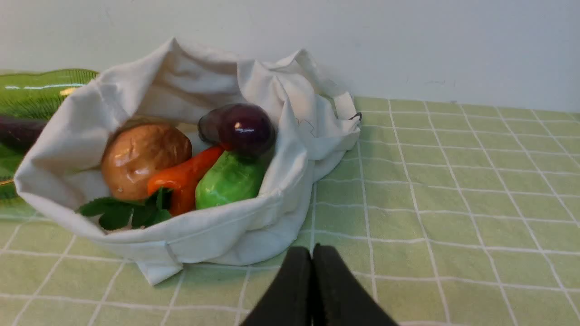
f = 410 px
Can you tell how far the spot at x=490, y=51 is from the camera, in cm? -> About 53.5 centimetres from the camera.
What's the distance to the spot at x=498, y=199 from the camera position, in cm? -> About 40.2 centimetres.
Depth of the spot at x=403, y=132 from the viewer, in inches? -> I'd estimate 20.0 inches.
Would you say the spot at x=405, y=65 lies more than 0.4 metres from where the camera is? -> yes
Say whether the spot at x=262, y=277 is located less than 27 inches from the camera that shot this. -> yes
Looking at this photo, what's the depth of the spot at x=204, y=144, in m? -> 0.412 metres.
